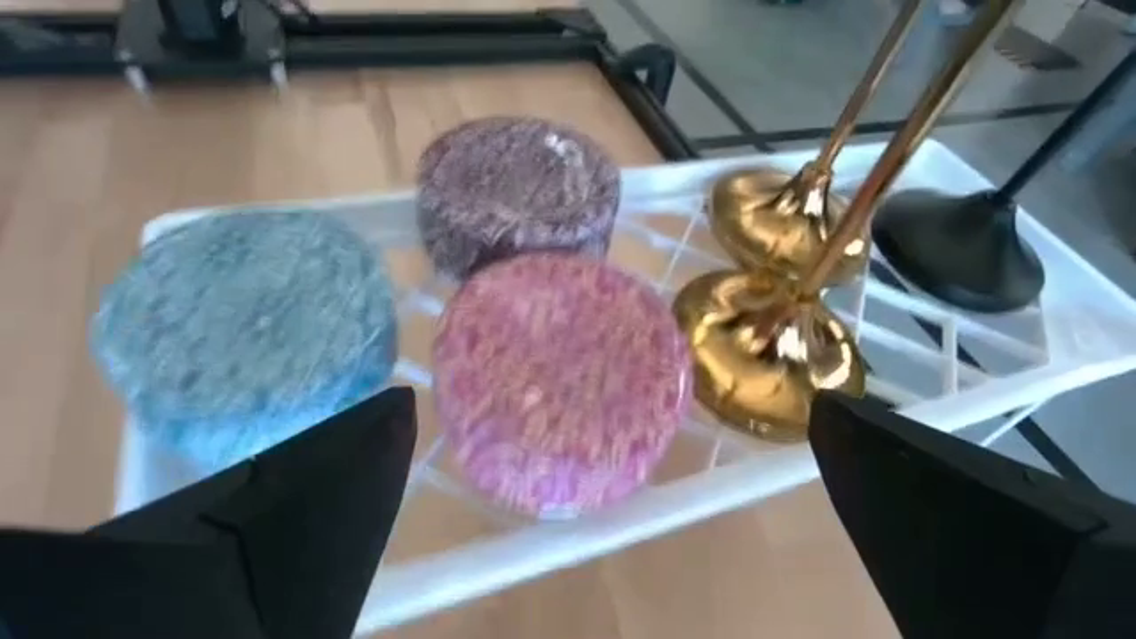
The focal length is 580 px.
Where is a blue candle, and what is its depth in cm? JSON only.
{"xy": [245, 338], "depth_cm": 12.0}
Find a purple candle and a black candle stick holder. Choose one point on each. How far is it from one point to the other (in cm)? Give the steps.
Purple candle: pixel (519, 185), depth ≈ 16.4 cm
Black candle stick holder: pixel (959, 245), depth ≈ 22.2 cm
Offset in the image plane ≈ 16.7 cm
Depth offset = 22.2 − 16.4 = 5.8 cm
Distance = √(offset in the image plane² + depth offset²) = √(16.7² + 5.8²) = 17.7 cm
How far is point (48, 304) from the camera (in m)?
0.326
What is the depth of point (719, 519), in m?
0.309
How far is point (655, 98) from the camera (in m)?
0.551
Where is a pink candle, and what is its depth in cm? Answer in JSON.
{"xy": [560, 375], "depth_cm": 12.6}
